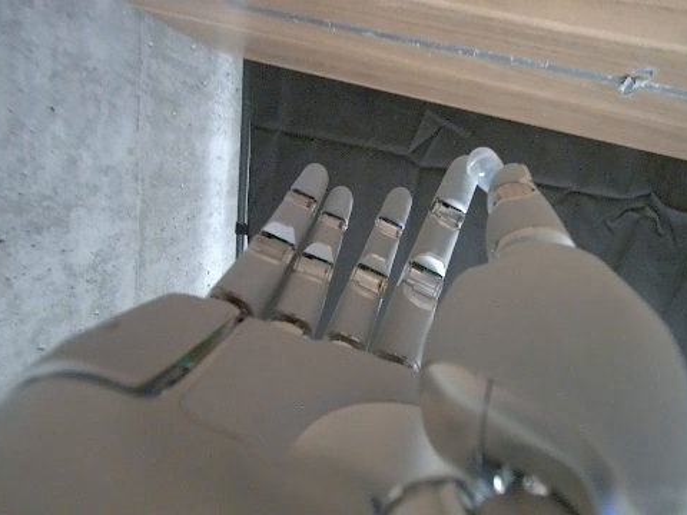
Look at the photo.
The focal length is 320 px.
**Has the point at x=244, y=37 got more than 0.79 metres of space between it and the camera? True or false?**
false

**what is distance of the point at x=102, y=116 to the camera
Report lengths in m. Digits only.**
0.510

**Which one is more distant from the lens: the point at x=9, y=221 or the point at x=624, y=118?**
point at x=9, y=221

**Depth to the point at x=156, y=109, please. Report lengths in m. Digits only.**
0.585

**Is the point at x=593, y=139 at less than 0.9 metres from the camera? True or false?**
true

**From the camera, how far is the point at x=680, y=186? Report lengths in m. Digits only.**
0.467

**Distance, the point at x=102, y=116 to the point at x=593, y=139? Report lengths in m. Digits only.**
0.767

